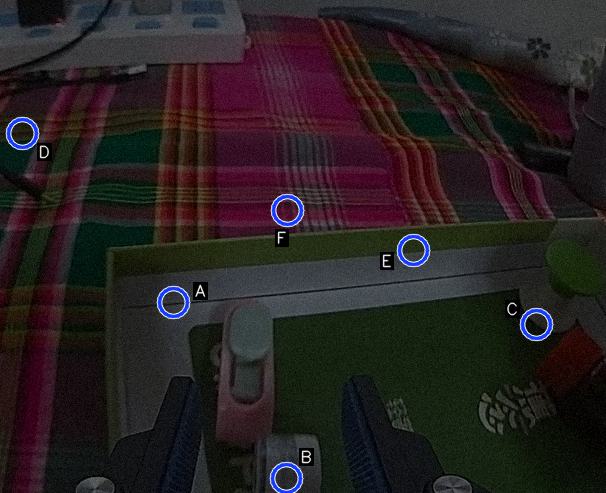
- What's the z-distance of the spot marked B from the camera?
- 13.6 cm
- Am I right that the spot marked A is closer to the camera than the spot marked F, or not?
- yes
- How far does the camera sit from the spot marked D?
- 26.9 cm
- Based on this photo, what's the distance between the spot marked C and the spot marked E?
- 7.3 cm
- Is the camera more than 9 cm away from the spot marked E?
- yes
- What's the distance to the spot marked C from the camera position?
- 22.3 cm
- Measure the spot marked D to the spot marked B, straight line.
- 24.9 cm
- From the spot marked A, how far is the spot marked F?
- 8.0 cm
